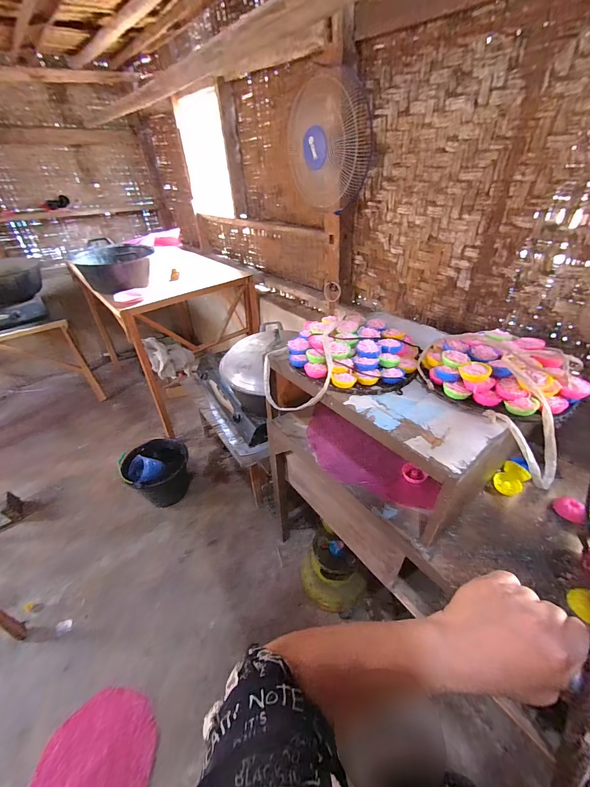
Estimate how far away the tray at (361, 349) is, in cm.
85.8
